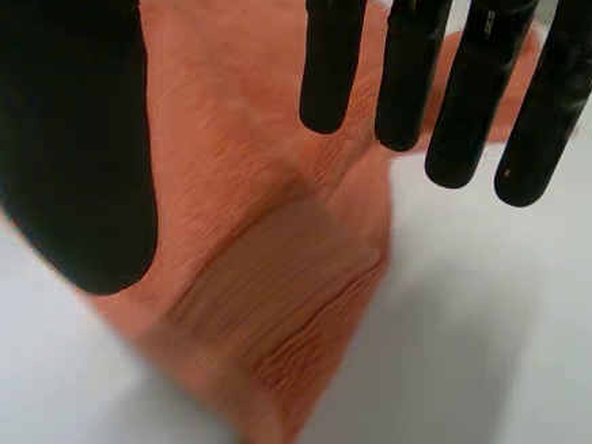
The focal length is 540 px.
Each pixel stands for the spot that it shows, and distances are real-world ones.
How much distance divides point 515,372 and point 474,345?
0.025 metres

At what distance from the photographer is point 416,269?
31.5 cm

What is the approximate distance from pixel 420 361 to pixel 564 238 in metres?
0.150

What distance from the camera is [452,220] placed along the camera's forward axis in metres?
0.348

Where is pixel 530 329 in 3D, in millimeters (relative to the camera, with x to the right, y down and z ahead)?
(133, 61, 292)

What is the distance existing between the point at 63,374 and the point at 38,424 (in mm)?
24

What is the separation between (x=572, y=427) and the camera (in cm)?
25.8

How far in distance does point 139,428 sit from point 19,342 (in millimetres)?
74

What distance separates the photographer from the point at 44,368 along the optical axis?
10.00 inches

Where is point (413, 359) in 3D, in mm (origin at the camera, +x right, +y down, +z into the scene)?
(61, 72, 273)

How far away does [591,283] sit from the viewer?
12.67 inches

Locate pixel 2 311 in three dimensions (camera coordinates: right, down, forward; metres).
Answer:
(-0.144, 0.044, 0.270)

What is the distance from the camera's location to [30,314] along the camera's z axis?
271 millimetres

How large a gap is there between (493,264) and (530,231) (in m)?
0.046

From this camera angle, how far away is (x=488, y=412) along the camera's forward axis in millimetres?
258

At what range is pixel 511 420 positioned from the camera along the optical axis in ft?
0.842

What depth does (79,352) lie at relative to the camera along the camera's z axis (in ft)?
0.857

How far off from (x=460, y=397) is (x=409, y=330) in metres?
0.044
